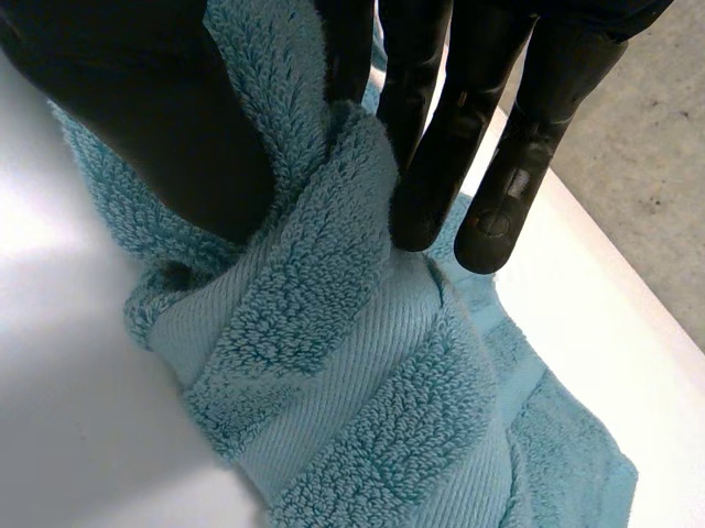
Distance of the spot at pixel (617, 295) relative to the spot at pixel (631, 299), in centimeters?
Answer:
4.0 centimeters.
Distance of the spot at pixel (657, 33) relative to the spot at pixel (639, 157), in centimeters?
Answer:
16.3 centimeters.
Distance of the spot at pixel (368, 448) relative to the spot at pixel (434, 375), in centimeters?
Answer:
2.8 centimeters.
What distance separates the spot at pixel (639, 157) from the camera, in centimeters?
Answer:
60.8 centimeters.
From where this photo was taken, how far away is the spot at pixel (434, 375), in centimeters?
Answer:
11.6 centimeters.
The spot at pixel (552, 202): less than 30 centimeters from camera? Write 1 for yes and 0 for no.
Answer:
0
